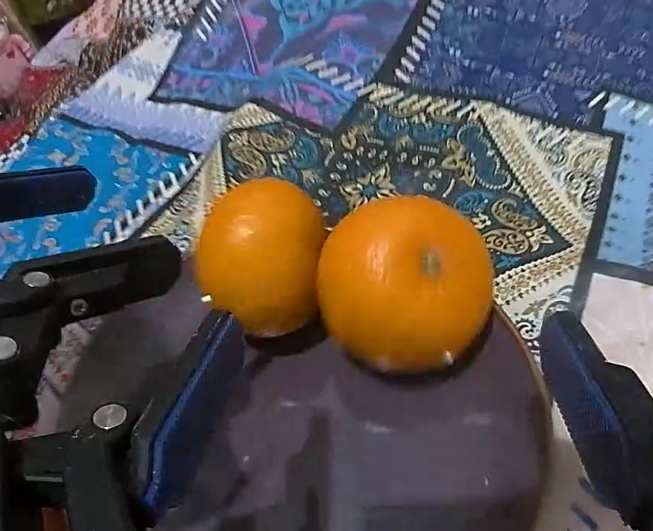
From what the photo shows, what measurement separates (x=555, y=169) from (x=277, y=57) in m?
0.220

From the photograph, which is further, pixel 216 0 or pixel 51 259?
pixel 216 0

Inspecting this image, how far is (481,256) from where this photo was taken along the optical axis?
174 millimetres

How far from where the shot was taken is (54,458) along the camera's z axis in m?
0.073

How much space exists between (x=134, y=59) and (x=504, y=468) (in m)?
0.421

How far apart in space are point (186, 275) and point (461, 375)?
0.440 feet

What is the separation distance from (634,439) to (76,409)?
0.661ft

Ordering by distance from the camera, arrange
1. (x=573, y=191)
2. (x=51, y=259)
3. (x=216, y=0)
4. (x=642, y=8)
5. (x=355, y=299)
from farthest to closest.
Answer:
(x=216, y=0) → (x=642, y=8) → (x=573, y=191) → (x=355, y=299) → (x=51, y=259)

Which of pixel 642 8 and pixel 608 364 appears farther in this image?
pixel 642 8

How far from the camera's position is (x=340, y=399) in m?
0.195

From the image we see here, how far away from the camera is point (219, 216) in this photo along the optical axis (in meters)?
0.186

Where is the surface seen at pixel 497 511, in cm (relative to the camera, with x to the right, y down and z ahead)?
(5.6, 8.9, 14.7)

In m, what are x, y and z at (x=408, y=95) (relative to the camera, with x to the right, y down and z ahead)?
(0.052, -0.110, 0.296)

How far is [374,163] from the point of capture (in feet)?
0.889

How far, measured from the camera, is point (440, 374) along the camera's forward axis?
190 mm

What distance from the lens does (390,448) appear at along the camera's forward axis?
178 mm

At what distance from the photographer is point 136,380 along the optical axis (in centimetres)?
20.1

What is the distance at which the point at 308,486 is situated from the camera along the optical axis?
0.565 feet

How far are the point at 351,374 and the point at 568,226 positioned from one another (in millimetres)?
126

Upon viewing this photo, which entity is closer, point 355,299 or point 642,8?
point 355,299

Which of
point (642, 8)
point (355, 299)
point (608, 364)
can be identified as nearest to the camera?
point (608, 364)

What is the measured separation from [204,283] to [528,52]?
0.255 meters

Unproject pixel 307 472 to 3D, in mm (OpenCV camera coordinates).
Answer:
(-9, 81, 176)
